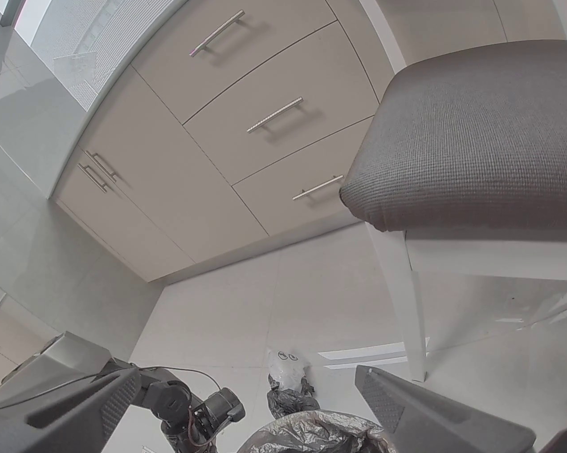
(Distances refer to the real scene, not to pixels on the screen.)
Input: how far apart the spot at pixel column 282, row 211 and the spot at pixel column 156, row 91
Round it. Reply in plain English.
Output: The segment joining the spot at pixel column 282, row 211 and the spot at pixel column 156, row 91 has a length of 50cm.
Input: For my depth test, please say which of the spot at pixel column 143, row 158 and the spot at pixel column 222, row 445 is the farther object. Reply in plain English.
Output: Between the spot at pixel column 143, row 158 and the spot at pixel column 222, row 445, the greater distance from the camera belongs to the spot at pixel column 143, row 158.
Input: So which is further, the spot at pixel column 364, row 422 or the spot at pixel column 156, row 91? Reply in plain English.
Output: Depth comparison of the spot at pixel column 364, row 422 and the spot at pixel column 156, row 91: the farther is the spot at pixel column 156, row 91.
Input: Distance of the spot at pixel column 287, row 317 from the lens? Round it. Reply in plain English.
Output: The depth at the spot at pixel column 287, row 317 is 64cm.
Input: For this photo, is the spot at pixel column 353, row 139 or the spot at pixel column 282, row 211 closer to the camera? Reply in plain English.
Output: Looking at the spot at pixel column 353, row 139 and the spot at pixel column 282, row 211, what sits nearer the lens is the spot at pixel column 353, row 139.
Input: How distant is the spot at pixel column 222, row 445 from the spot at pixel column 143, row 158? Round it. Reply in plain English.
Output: The vector from the spot at pixel column 143, row 158 to the spot at pixel column 222, row 445 has a length of 85cm.
